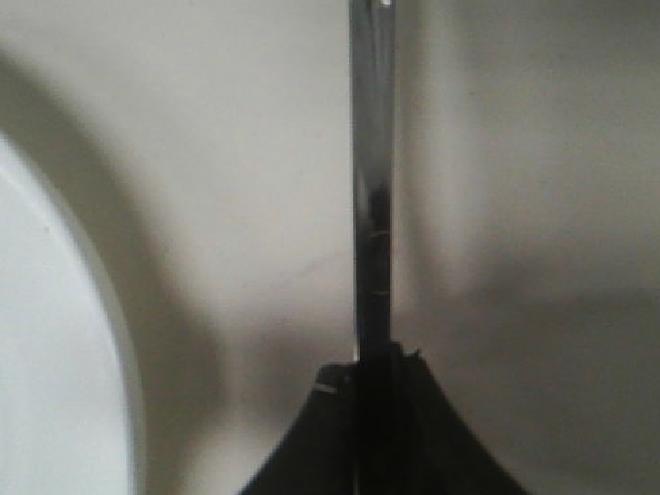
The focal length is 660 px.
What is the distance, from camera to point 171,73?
14.4 centimetres

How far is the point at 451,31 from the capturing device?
132 mm

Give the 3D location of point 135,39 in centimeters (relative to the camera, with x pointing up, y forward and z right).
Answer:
(4.5, 14.5, -4.2)

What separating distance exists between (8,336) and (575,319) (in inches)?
4.75

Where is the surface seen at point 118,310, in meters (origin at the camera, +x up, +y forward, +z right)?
(-0.014, 0.148, -0.046)

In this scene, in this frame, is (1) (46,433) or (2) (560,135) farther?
(1) (46,433)

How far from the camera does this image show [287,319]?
14.3 cm

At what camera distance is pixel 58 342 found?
0.478 ft

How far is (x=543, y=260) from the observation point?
0.431ft

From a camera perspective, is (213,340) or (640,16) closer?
(640,16)

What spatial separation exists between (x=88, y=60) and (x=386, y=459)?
0.104 m

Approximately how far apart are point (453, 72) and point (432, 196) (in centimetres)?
2.5

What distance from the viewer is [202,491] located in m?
0.150

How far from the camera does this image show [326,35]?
13.7cm

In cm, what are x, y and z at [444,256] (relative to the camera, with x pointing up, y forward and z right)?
(-0.2, 13.5, 2.3)

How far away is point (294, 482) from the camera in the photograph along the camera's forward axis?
7.9cm

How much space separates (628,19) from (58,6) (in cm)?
11.8

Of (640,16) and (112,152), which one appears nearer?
(640,16)

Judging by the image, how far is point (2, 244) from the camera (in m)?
0.147

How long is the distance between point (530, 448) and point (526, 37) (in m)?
0.082

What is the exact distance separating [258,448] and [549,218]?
0.078 m
